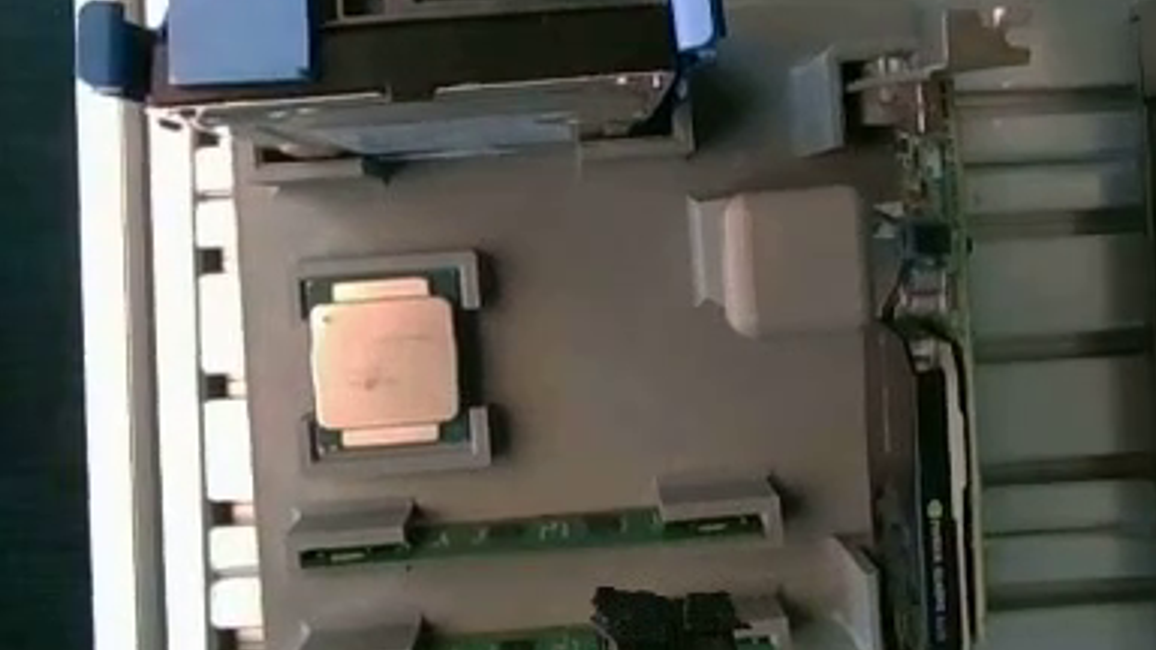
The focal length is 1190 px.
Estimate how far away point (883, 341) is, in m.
0.33
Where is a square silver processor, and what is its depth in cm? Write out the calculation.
Position in the image: (383, 335)
Opposite edges: (380, 282), (389, 444)
Span in the image = sqrt((389 - 380)^2 + (444 - 282)^2) = 162 px
Real span: about 4.9 cm
Depth = focal length * real span / span in the image = 1190 * 4.9 / 162 = 36.0 cm
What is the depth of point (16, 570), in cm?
117.9
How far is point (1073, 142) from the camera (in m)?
0.39
